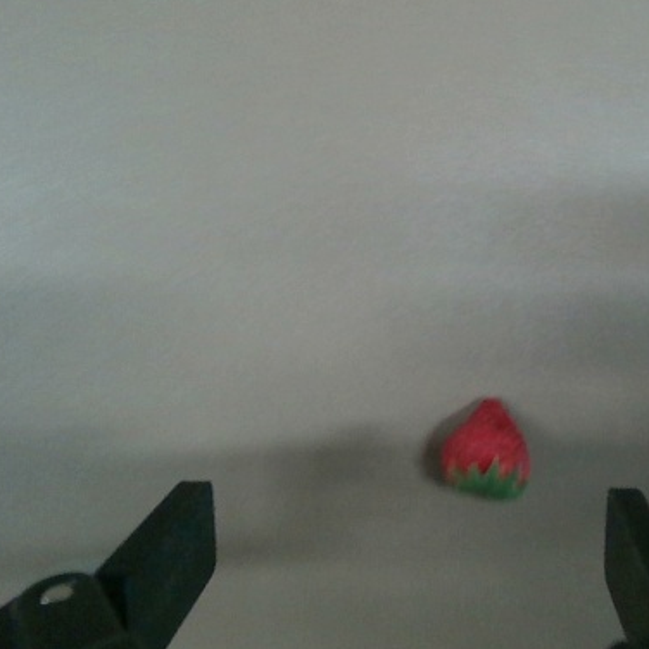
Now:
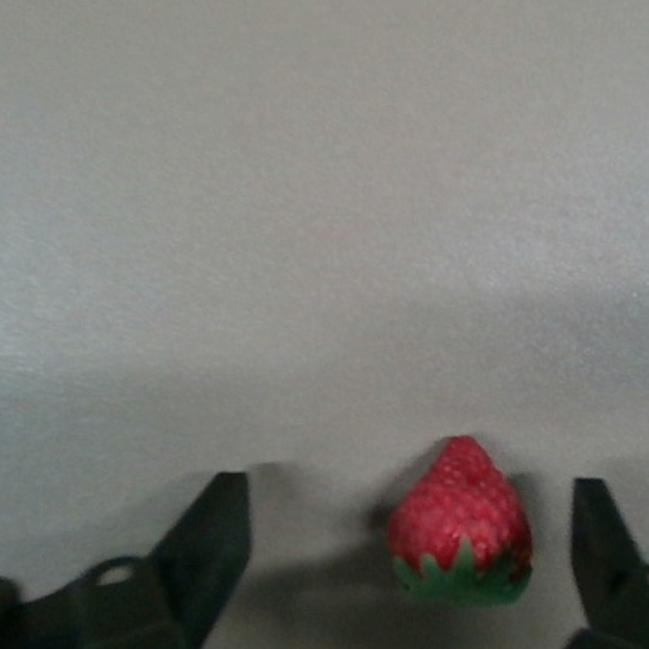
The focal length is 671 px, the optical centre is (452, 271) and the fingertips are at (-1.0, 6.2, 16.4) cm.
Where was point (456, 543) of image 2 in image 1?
[490, 460]
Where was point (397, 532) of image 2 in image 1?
[449, 452]
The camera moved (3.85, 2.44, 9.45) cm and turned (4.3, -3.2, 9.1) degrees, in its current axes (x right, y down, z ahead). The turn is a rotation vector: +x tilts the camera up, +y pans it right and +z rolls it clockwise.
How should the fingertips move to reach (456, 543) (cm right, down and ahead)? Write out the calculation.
Same point in image 1: (490, 460)
Lens distortion: small
Without the rotation = (490, 460) rotated by (-4.3, 3.2, -9.1) degrees = (563, 505)
Shift in x = 563 - 456 = 107 px
Pixels from centre = 563 - 452 = 111 px
Depth = (focal length * move right - pixels from centre * move ahead) / shift = (671 * 3.85 - 111 * 9.45) / 107 = (2583.35 - 1048.95) / 107 = 1534.4 / 107 = 14.3 cm
Right of the camera = (x - centre x) * depth / focal length = (456 - 452) * 14.3 / 671 = 0.1 cm
Down from the camera = (y - centre y) * depth / focal length = (543 - 271) * 14.3 / 671 = 5.8 cm
Offset = (right, down, depth) - fingertips = (0.1, 5.8, 14.3) - (-1.0, 6.2, 16.4) = (1.1, -0.4, -2.1) cm
Is that point where the fingertips would close? yes
